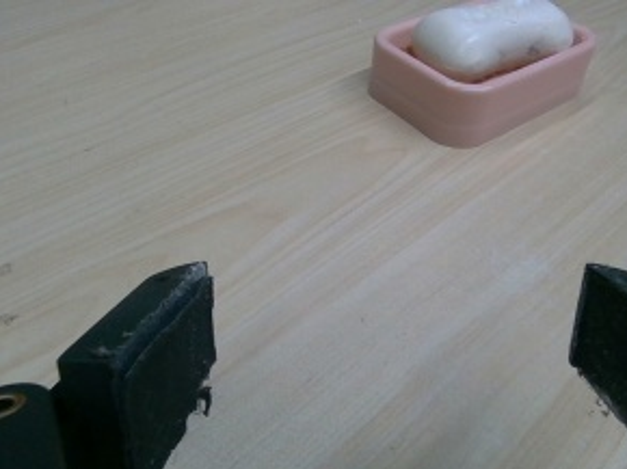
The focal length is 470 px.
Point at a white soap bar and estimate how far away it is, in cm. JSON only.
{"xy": [478, 39], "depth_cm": 24.3}
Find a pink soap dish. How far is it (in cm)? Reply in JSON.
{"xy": [461, 113], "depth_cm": 24.4}
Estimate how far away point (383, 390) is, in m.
0.167
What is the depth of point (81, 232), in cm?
20.8
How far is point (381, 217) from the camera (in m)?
0.221
